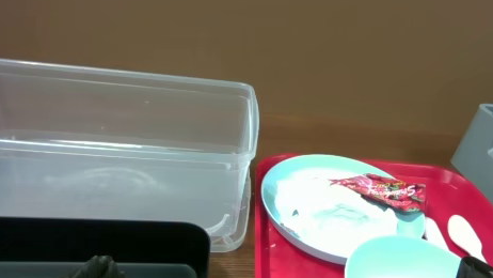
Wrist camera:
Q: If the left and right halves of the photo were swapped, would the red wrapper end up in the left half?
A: yes
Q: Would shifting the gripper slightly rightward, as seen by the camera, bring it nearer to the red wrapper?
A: yes
